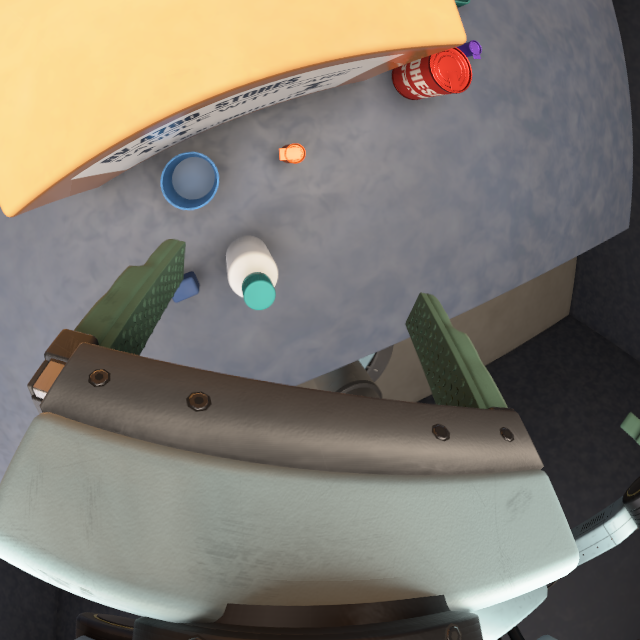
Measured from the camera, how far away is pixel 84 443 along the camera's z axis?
0.042m

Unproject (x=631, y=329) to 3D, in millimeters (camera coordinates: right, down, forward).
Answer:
(2117, 65, 1557)

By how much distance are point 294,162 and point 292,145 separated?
20mm

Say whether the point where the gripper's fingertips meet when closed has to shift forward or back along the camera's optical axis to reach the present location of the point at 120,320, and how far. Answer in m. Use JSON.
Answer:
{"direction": "back", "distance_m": 0.066}

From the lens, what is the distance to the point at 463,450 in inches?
2.50

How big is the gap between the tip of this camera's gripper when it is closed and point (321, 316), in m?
0.332

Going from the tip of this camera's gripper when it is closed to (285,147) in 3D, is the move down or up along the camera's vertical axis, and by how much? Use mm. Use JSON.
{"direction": "up", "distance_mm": 180}

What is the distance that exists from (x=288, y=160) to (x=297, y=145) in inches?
0.82

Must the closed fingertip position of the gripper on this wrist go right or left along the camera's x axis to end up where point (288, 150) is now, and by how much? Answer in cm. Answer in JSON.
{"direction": "left", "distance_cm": 2.7}

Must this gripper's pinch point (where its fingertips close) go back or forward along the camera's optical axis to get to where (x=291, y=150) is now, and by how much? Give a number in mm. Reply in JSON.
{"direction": "forward", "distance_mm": 181}

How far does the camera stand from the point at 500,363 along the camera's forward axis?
200.8 cm

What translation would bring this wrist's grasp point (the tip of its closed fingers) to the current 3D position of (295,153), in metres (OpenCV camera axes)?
(-0.019, -0.168, 0.184)

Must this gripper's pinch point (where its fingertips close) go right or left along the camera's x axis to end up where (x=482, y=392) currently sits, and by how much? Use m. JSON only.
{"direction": "right", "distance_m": 0.063}

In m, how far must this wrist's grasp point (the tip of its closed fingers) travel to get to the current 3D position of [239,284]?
0.187

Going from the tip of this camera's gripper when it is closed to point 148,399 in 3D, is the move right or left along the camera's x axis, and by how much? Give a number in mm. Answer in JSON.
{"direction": "left", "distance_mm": 23}

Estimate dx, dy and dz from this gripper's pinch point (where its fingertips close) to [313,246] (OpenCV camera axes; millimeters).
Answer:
(-1, -80, 278)

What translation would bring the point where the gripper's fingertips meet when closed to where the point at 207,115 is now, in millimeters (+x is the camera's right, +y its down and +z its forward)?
(-80, -144, 65)

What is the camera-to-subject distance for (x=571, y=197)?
0.527m

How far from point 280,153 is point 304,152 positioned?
0.089ft

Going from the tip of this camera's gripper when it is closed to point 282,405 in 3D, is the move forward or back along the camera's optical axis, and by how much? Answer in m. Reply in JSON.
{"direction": "back", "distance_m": 0.089}
